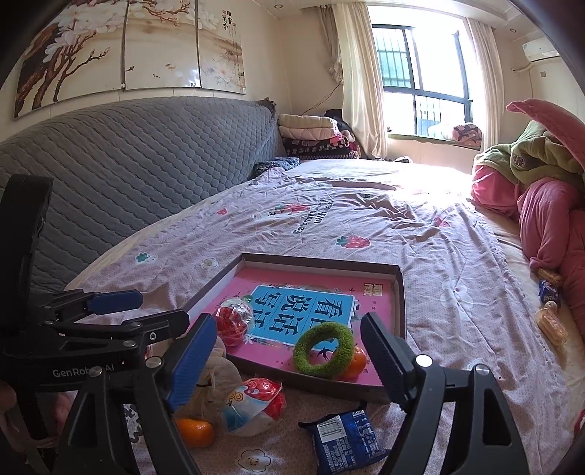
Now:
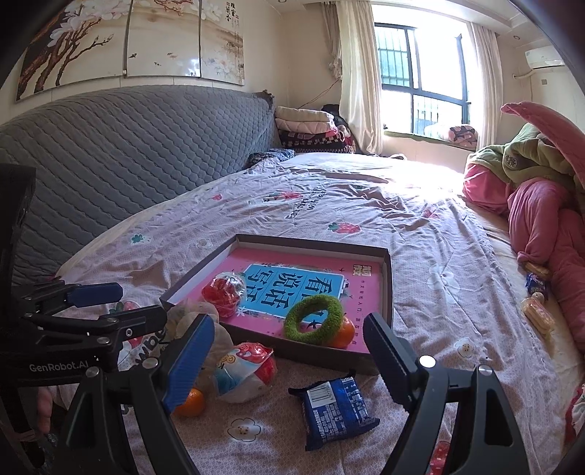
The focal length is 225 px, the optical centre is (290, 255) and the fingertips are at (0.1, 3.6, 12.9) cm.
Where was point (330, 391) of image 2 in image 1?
[340, 426]
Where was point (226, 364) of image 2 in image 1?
[234, 402]
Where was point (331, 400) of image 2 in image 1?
[342, 434]
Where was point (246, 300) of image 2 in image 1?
[253, 327]
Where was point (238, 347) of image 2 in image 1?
[246, 384]
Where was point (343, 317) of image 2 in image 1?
[355, 348]
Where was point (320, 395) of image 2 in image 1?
[330, 430]
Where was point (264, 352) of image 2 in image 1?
[273, 388]
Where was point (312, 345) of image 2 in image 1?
[322, 379]
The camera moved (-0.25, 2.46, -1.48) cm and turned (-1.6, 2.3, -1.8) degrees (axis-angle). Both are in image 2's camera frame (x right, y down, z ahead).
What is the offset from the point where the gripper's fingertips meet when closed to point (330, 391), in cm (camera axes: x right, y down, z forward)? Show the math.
Same point in image 1: (340, 426)
Lens distortion: too large to triangulate
Depth ≈ 17.1 cm
Right of the camera ≈ 3.6 cm
Down from the camera ≈ 12.1 cm
From the fingertips = (right, down, depth) - fingertips = (3.6, 12.1, 17.1) - (0.1, 3.6, 12.9) = (3.5, 8.5, 4.2) cm
Would closing now pinch that exact spot? no
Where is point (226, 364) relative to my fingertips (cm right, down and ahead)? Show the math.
Same point in image 1: (234, 402)
Lens distortion: too large to triangulate
Depth ≈ 17.7 cm
Right of the camera ≈ -5.6 cm
Down from the camera ≈ 9.6 cm
From the fingertips = (right, down, depth) - fingertips = (-5.6, 9.6, 17.7) - (0.1, 3.6, 12.9) = (-5.7, 6.0, 4.8) cm
Would closing now pinch that exact spot? no
